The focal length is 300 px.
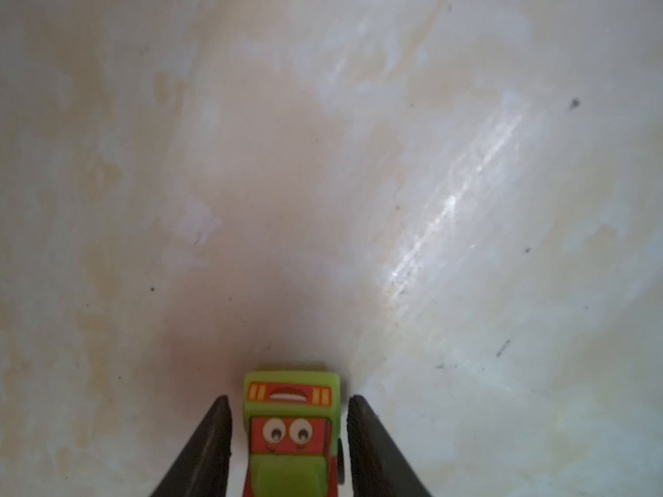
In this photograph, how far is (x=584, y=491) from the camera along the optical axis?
12.6 cm

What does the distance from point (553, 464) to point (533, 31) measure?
0.432 feet

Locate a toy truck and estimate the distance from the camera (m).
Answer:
(291, 438), 0.079 m

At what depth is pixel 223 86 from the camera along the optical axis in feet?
0.225

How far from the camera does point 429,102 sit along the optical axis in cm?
7.5

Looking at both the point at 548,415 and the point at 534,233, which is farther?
the point at 548,415

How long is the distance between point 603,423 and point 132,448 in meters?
0.167

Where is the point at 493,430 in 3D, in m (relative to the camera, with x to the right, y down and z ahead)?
(0.055, 0.059, 0.113)

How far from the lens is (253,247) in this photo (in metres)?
0.083

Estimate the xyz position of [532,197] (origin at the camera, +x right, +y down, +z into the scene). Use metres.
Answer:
(0.052, -0.013, 0.086)

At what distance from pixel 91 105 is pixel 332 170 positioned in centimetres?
6.4

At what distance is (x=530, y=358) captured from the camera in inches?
4.08

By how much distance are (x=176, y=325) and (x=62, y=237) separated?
4.1cm

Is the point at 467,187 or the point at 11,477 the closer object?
the point at 467,187

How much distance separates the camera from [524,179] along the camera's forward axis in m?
0.084

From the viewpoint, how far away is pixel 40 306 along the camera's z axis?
8.3 cm

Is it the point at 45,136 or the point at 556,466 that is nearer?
the point at 45,136

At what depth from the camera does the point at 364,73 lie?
0.234ft
